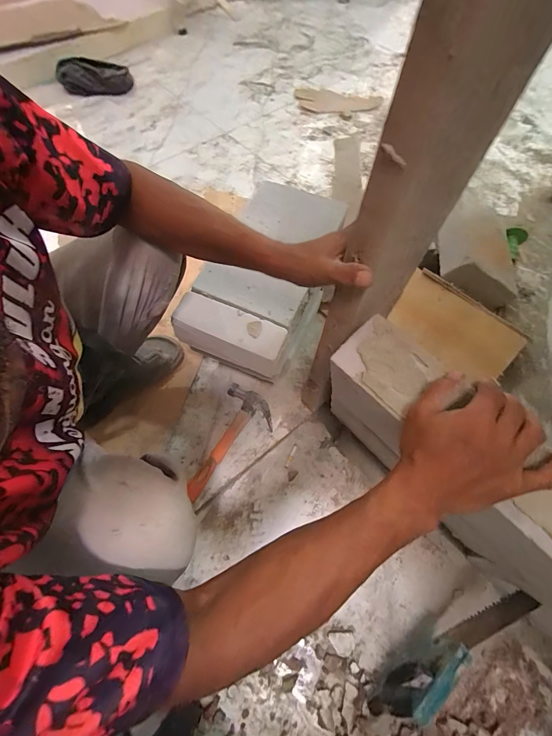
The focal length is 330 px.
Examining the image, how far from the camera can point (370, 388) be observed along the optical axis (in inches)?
13.39

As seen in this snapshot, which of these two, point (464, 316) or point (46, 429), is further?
point (464, 316)

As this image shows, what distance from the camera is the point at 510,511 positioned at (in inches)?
11.40

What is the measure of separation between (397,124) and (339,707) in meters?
0.746

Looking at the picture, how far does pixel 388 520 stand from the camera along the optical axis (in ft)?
0.896

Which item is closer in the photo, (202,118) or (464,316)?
(464,316)

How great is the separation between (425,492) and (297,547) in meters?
0.119

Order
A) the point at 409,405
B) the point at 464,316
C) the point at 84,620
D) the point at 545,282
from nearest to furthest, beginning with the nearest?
1. the point at 84,620
2. the point at 409,405
3. the point at 464,316
4. the point at 545,282

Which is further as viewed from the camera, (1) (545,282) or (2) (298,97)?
(2) (298,97)

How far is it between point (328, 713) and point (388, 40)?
2.252m

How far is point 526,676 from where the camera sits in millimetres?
540

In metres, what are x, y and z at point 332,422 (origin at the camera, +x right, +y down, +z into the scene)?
(0.123, 0.119, 0.718)

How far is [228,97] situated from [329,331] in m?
1.300

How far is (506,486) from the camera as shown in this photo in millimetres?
276

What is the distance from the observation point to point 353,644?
1.807 feet

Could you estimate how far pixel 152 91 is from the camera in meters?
1.245

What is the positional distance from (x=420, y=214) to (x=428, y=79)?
4.34 inches

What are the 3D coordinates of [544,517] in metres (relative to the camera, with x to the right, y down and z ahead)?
(0.227, 0.127, 0.283)

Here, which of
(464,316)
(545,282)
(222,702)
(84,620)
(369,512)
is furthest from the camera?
(545,282)

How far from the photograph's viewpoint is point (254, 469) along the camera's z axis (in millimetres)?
671

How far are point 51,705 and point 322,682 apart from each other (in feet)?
1.660

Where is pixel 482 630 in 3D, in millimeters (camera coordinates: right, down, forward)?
(308, 393, 500)

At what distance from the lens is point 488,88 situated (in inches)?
7.76
